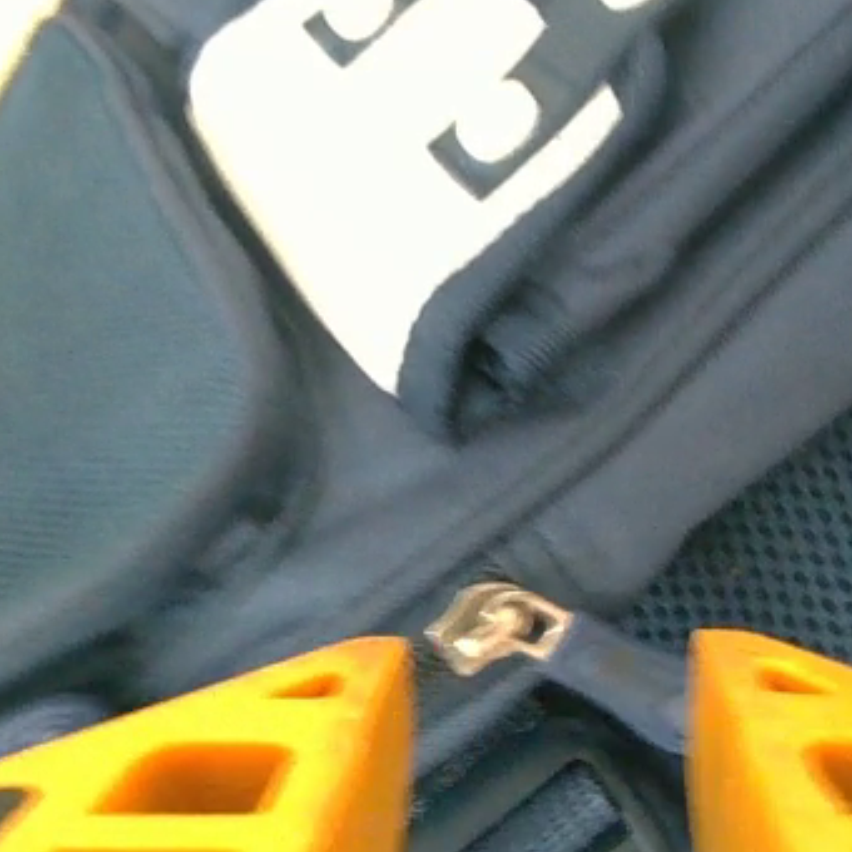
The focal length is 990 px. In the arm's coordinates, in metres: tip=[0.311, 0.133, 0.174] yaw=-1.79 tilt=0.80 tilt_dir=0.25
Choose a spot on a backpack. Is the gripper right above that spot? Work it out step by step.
Backpack: pixel (830, 362)
Spot straight below the gripper: (841, 603)
Offset right in the picture: about 0.015 m
Offset up in the picture: about 0.043 m
Picture right, in the arm's axes = (cos(yaw), sin(yaw)) = (cos(-1.79), sin(-1.79)) = (-0.217, -0.976)
Picture up, in the arm's axes = (-sin(yaw), cos(yaw)) = (0.976, -0.217)
Move = offset right * picture right + offset up * picture up = 0.015 * (-0.217, -0.976) + 0.043 * (0.976, -0.217) = (0.039, -0.024) m
New position = tip + move = (0.311, 0.133) + (0.039, -0.024) = (0.350, 0.109) m
Length of the move = sqrt(0.039^2 + (-0.024)^2) = 0.046 m
Lined up (within 0.02 m)? 0.046 >= 0.02, so no
